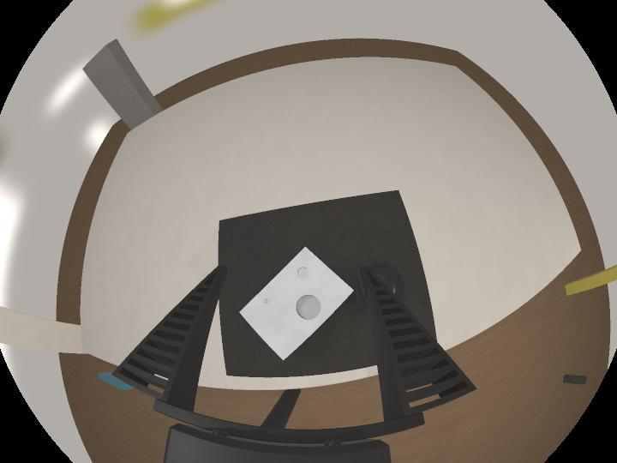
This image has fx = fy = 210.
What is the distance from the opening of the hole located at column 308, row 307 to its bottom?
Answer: 1.4 centimetres
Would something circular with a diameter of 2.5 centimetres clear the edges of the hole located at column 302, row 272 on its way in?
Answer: no
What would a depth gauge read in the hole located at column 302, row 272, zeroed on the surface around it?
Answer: 0.4 centimetres
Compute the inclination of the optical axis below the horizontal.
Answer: 67°
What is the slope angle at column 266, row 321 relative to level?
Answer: 0°
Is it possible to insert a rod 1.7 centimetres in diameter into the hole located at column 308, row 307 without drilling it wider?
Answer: yes
